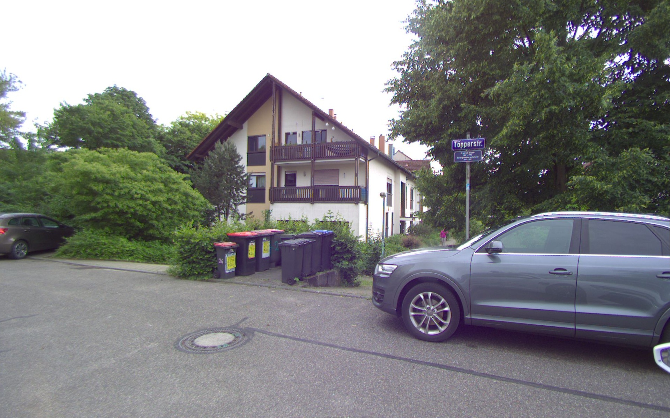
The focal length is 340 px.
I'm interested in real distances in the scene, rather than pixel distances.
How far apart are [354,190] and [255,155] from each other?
8.52 m

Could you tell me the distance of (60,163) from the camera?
12.2m

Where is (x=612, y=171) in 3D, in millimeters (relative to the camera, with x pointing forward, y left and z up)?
(5859, -4689, 657)

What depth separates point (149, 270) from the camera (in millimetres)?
9227

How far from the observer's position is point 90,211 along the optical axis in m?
12.4

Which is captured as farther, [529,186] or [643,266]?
[529,186]

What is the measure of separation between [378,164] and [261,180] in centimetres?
909

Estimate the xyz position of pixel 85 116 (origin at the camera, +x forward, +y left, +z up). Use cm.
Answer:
(2729, 2002, 727)

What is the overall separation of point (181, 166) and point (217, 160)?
2266 cm

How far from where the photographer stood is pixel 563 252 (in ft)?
12.3

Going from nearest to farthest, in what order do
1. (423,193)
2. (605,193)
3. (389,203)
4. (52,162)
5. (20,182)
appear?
(605,193), (423,193), (52,162), (20,182), (389,203)

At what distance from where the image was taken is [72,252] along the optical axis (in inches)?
484

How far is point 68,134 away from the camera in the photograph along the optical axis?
26.3 m

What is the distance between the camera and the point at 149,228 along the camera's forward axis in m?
14.2

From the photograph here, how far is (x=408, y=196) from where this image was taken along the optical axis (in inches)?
1515

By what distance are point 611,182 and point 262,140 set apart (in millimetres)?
26126

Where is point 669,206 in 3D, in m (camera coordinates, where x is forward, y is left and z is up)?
(6.02, -5.82, 0.09)

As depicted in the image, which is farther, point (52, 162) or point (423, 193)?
point (52, 162)

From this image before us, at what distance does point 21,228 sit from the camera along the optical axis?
38.1ft

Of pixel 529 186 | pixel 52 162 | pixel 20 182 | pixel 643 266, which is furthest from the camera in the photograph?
pixel 20 182

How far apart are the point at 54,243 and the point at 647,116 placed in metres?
18.9

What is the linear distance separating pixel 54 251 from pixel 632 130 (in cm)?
1778

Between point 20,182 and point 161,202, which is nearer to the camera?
point 161,202
